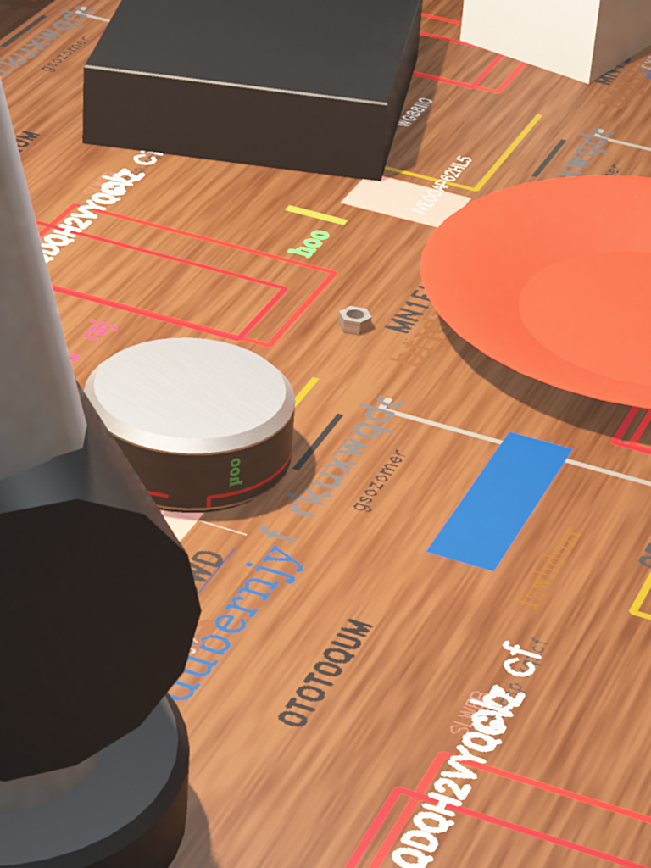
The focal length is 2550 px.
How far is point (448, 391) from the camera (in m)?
1.102
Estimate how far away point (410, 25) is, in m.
1.324
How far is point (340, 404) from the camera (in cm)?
108.7
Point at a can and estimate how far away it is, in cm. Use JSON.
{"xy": [197, 420], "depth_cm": 100.4}
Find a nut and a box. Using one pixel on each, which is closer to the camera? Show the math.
Nut: pixel (354, 320), depth ≈ 113.4 cm
Box: pixel (255, 81), depth ≈ 125.3 cm
Depths: 113.4 < 125.3
Closer: nut
